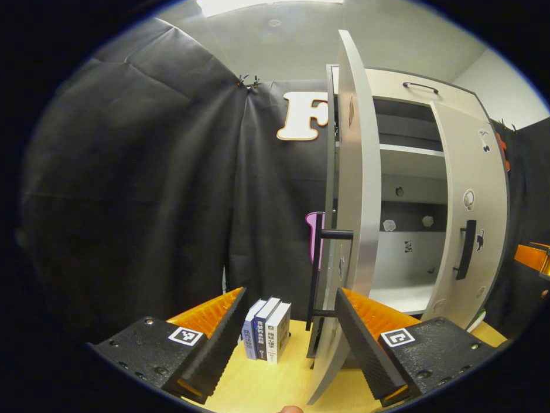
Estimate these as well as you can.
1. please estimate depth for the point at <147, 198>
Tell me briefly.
The camera is 36.8 cm from the point at <147, 198>.
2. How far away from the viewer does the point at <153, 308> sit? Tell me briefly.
About 34.2 cm.
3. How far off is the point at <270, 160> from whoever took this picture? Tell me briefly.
The point at <270, 160> sits about 71.2 cm away.
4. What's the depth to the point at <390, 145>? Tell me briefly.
It's about 36.3 cm away.
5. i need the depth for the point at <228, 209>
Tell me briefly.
Somewhere near 67.6 cm.
